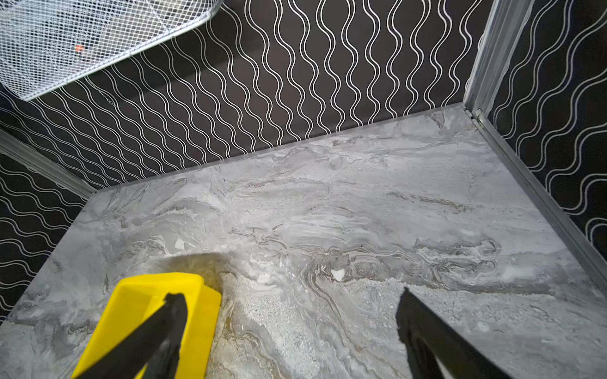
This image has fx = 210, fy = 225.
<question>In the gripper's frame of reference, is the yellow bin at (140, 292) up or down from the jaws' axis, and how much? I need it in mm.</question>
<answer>255 down</answer>
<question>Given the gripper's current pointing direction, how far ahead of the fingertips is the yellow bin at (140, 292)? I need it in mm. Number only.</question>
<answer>207</answer>
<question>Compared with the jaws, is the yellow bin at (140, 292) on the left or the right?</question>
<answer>left</answer>
